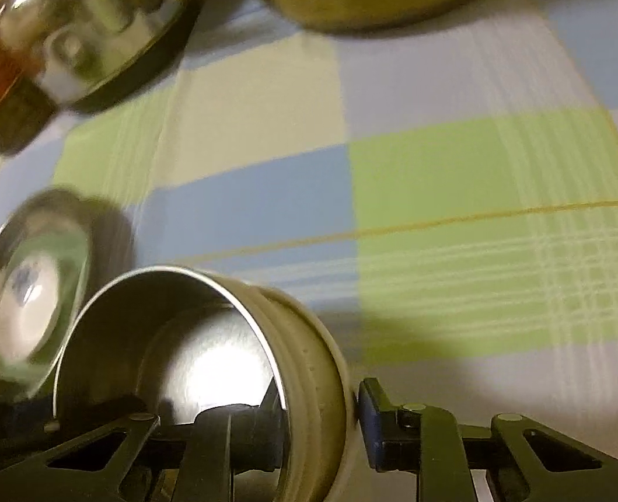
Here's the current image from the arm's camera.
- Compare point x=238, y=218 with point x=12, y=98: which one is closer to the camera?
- point x=238, y=218
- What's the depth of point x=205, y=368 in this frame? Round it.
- 17 centimetres
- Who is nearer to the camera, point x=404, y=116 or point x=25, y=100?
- point x=404, y=116
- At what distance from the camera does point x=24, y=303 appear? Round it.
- 36 centimetres
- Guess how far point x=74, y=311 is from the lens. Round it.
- 31 centimetres
